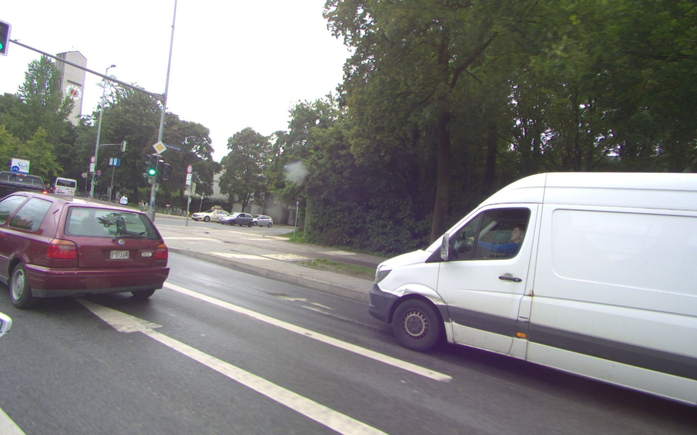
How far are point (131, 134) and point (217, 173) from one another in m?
11.3

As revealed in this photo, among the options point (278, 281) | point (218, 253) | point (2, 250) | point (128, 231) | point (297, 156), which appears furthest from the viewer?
point (297, 156)

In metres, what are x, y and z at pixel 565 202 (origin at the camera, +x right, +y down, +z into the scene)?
(2.58, -0.17, 4.29)

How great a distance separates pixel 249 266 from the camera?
997cm

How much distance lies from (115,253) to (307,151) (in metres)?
25.3

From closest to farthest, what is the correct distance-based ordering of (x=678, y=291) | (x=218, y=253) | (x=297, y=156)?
(x=678, y=291) < (x=218, y=253) < (x=297, y=156)

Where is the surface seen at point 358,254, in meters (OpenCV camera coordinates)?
(0.51, 1.77, 17.96)

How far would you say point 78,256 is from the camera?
4131 millimetres

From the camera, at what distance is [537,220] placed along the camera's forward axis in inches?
229

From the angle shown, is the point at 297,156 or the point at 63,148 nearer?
the point at 297,156

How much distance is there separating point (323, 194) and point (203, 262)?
9254 mm

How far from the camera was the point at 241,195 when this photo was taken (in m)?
50.3

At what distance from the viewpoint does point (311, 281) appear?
29.2ft

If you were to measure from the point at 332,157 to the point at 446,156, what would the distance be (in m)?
9.22

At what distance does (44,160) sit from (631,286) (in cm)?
5137

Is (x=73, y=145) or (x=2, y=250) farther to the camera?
(x=73, y=145)

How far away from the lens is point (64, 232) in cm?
420

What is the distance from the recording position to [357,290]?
8.25 meters

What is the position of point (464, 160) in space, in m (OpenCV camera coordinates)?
(5.50, -2.58, 17.14)

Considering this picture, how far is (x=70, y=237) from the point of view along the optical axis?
418cm

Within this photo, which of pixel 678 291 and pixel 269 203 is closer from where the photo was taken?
pixel 678 291

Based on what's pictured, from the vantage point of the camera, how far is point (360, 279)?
10.5m

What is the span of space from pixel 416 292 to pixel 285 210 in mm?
56497
